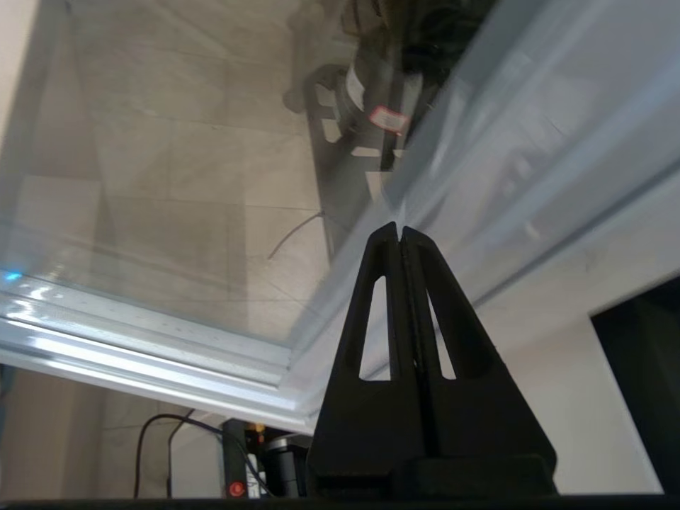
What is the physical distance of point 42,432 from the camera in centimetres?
73.9

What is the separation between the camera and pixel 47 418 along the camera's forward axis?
2.463 ft

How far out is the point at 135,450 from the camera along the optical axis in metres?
1.11

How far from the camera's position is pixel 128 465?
109.3cm

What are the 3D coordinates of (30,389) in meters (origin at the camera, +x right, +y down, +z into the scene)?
(-0.500, 0.219, 0.762)

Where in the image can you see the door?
(544,142)

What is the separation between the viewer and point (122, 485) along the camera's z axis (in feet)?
3.51

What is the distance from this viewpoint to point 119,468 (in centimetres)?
108.5

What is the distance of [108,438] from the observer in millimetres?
1107

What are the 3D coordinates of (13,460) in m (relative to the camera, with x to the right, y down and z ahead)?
(-0.491, 0.310, 0.709)
